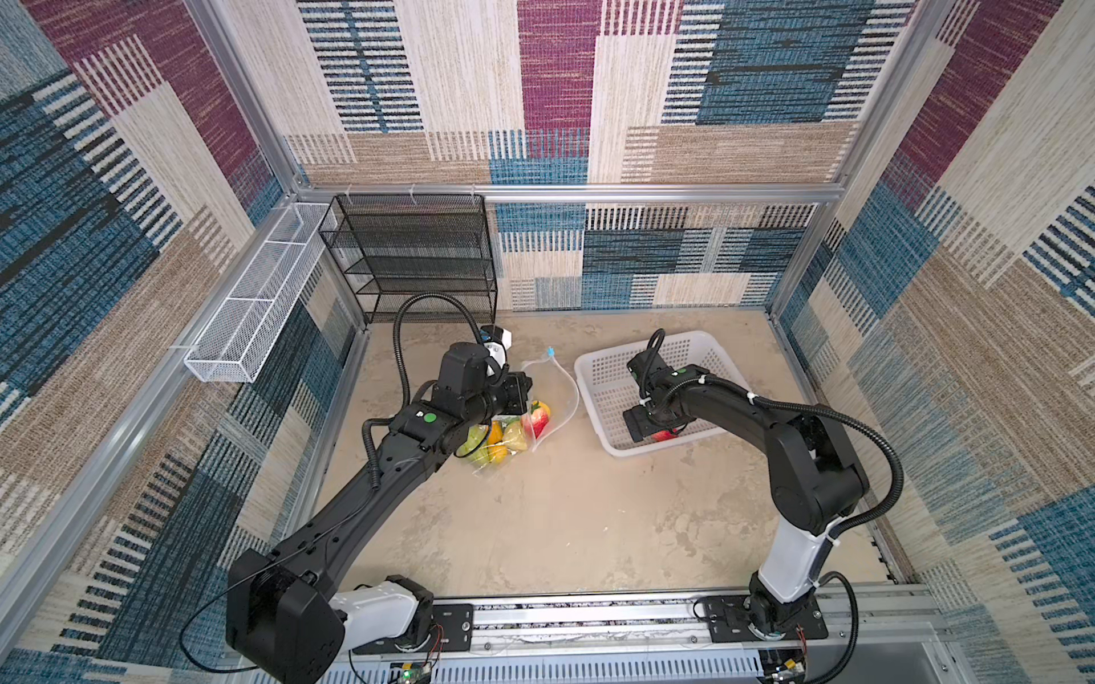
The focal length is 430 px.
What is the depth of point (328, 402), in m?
1.10
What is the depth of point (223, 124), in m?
0.76
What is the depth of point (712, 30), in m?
0.74
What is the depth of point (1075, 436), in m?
0.55
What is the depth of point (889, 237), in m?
0.84
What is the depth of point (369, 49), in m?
0.75
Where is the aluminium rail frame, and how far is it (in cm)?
(895, 635), 73.9 cm
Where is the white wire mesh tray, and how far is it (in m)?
(235, 344), 0.718 m
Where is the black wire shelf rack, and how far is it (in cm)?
(382, 245), 108.4 cm
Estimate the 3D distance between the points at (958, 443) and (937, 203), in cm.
40.4
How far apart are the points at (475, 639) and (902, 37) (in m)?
1.29
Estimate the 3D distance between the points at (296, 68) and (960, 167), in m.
1.13
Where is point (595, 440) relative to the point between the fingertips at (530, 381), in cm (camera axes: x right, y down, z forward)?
12.6, 12.4, 8.5
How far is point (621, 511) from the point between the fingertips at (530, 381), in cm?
33.6
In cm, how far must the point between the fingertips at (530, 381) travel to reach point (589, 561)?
36.4
